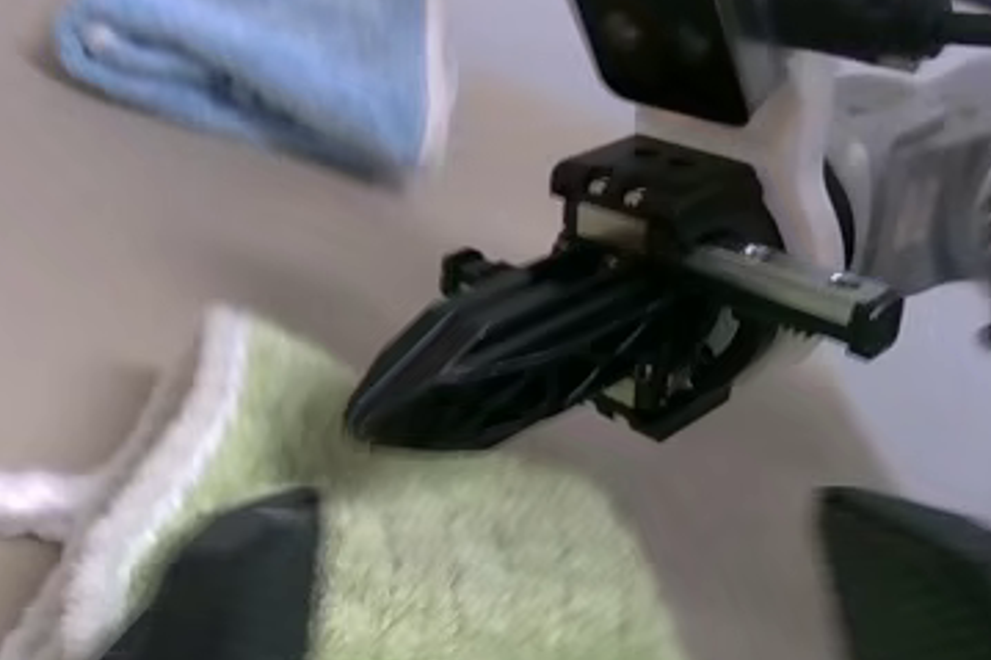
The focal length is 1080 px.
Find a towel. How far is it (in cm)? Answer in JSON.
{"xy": [241, 31], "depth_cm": 38.3}
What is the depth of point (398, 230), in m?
0.40
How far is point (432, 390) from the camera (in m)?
0.20
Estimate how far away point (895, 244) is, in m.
0.28
